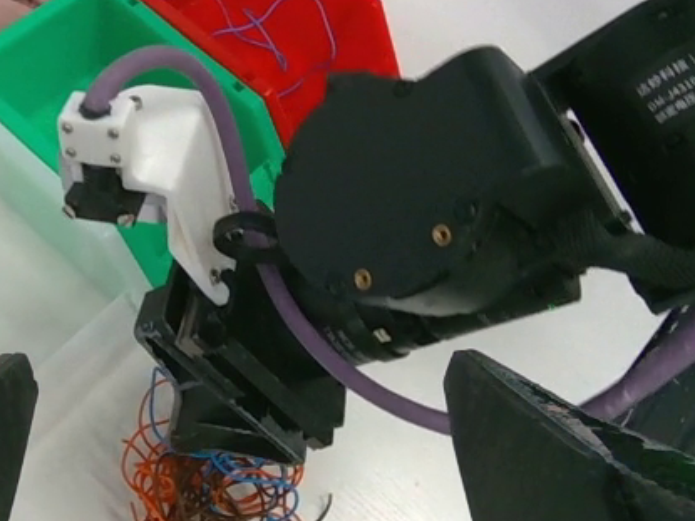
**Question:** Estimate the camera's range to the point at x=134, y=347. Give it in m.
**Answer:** Its depth is about 0.423 metres.

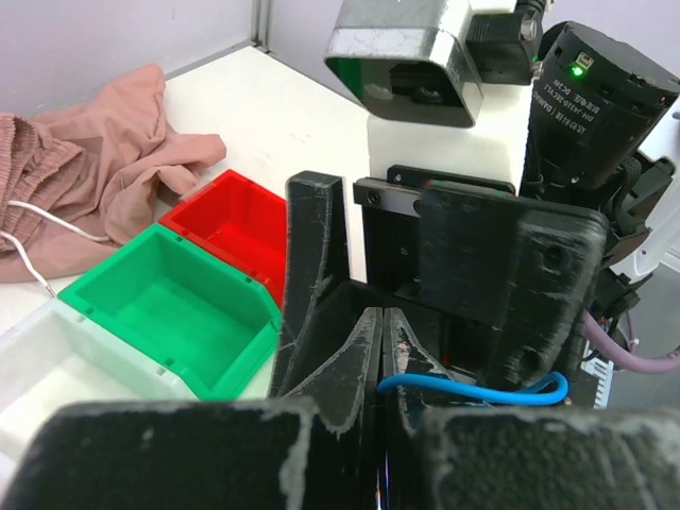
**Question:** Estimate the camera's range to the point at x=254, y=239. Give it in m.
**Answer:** Its depth is about 0.619 metres.

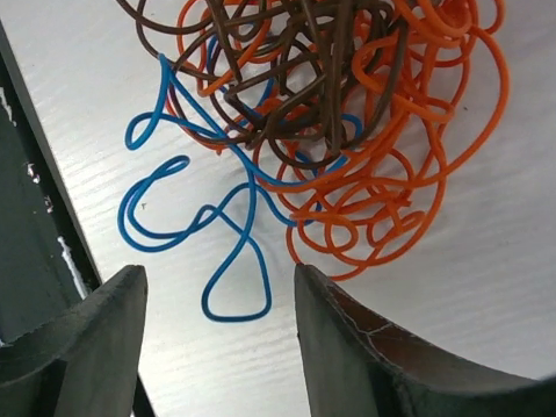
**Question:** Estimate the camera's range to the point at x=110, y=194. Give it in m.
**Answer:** Its depth is about 0.193 metres.

